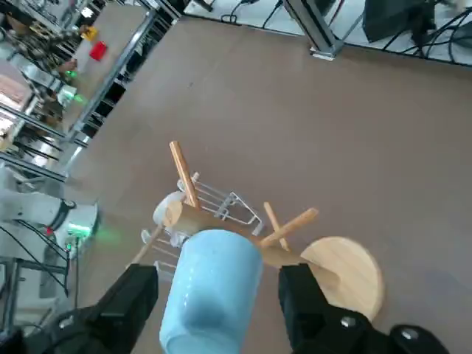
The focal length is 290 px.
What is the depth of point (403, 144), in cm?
49.1
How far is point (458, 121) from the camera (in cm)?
44.9
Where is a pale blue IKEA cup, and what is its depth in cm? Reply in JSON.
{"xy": [217, 278], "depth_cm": 20.3}
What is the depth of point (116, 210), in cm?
111.7
